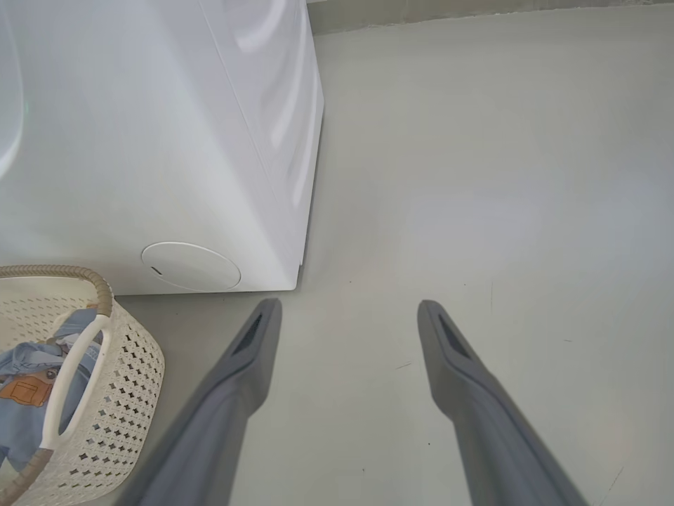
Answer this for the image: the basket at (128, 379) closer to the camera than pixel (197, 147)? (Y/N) N
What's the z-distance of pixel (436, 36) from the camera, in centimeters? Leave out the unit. 70.1
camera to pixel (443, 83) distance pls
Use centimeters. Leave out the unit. 60.8
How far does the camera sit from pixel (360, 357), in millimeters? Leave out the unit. 367
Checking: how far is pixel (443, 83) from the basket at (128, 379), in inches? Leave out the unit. 25.3
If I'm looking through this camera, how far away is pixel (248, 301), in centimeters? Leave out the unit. 42.9
